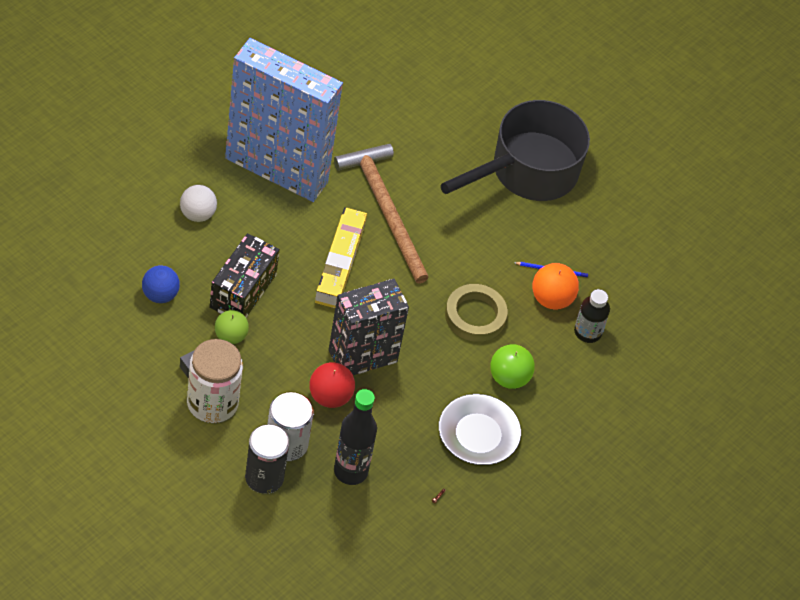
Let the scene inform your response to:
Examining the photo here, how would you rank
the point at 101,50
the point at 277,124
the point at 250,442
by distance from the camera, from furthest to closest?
the point at 101,50 → the point at 277,124 → the point at 250,442

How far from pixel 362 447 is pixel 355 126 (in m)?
0.797

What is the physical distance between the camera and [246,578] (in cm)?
386.6

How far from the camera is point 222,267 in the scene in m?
4.123

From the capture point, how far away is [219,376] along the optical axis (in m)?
3.922

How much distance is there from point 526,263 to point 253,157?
53.9 cm

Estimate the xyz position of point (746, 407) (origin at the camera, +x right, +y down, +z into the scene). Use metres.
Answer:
(0.618, 0.192, 4.179)

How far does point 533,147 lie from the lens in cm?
446.2

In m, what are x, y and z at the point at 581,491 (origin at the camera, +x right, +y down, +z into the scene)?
(0.313, 0.330, 4.038)

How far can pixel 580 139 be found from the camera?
14.501ft

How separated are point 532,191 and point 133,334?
31.64 inches

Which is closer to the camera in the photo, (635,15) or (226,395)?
(226,395)

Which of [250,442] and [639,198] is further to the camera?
[639,198]

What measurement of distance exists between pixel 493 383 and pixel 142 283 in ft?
2.114

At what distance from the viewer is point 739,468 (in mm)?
4103

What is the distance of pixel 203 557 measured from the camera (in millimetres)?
3879

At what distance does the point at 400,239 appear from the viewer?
427.7cm
